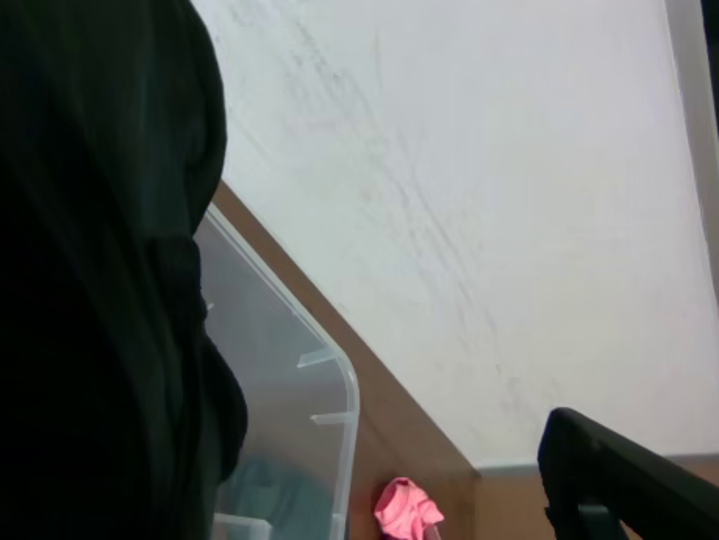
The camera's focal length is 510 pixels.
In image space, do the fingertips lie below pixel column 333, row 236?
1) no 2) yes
2) yes

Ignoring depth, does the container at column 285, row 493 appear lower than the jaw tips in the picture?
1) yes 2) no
1) yes

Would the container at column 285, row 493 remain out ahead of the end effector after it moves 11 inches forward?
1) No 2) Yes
1) No

